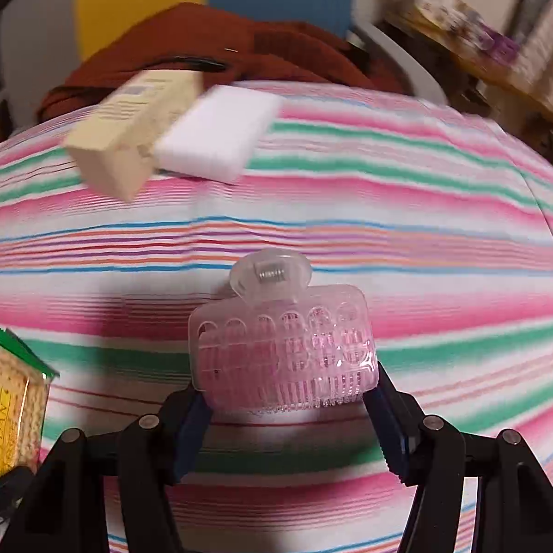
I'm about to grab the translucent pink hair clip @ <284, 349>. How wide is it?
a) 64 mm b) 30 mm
a
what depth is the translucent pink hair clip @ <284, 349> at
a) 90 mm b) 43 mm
a
